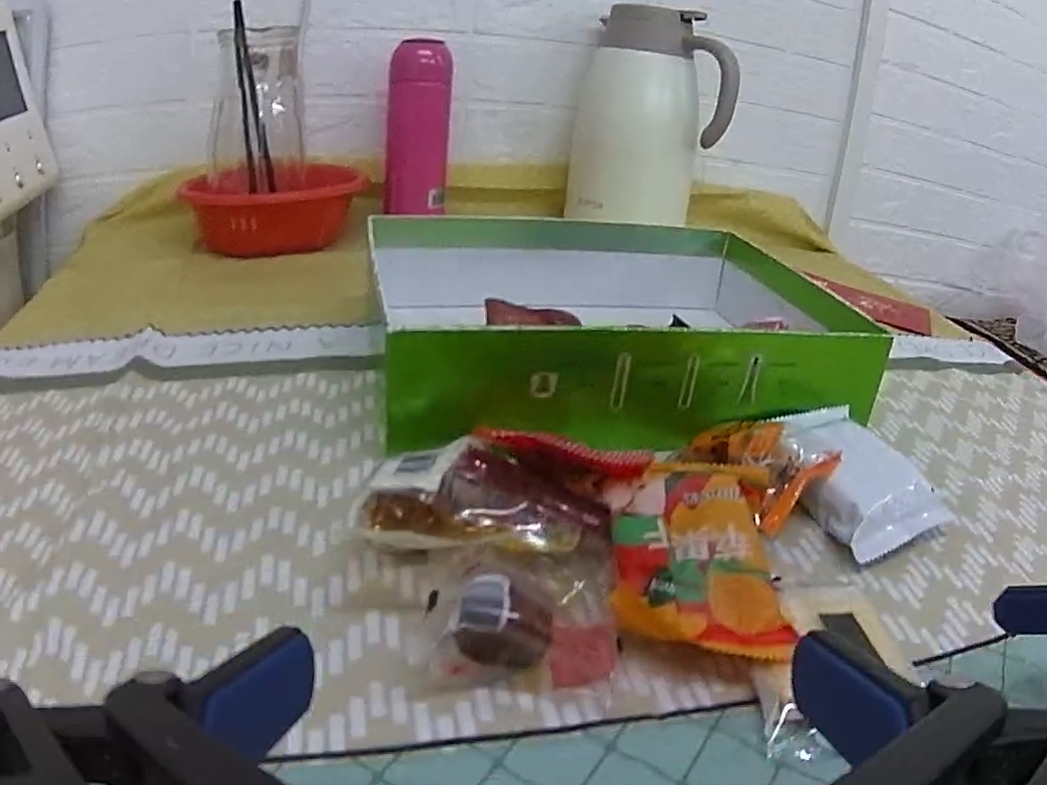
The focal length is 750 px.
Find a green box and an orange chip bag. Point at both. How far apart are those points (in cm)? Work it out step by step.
Green box: pixel (625, 378), depth ~ 35.7 cm
Orange chip bag: pixel (686, 546), depth ~ 27.3 cm
Gap in the image plane ~ 7.2 cm
Depth gap = 35.7 - 27.3 = 8.4 cm
Straight-line distance = sqrt(gap in the image plane**2 + depth gap**2) = sqrt(7.2**2 + 8.4**2) = 11.1 cm
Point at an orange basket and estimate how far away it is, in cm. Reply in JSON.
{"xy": [302, 220], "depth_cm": 59.7}
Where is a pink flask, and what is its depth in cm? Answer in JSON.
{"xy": [419, 71], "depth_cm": 63.4}
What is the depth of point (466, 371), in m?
0.33
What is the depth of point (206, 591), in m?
0.26
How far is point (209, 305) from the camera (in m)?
0.50
